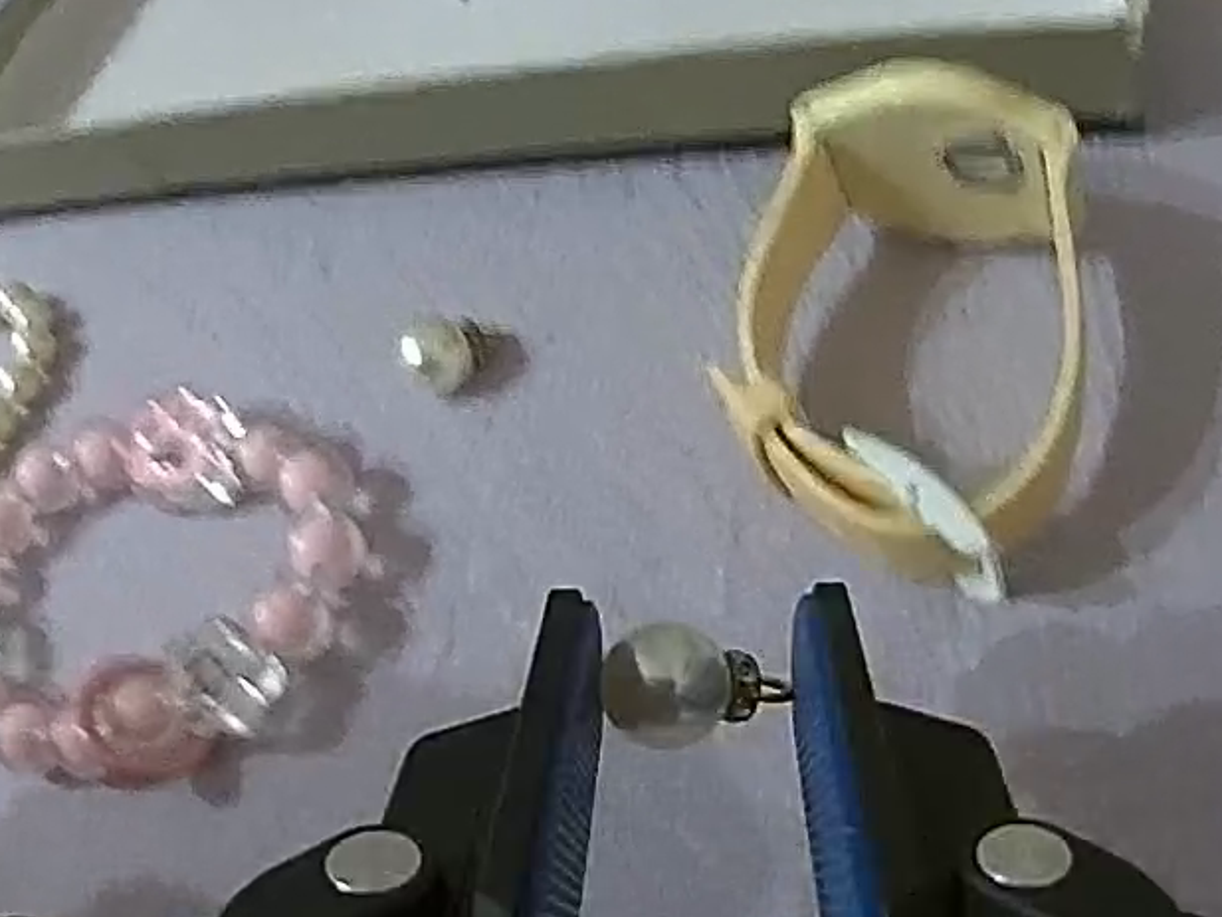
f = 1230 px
To fit around the yellow watch, the fingers should spread 6 centimetres.
The depth of the yellow watch is 19 centimetres.
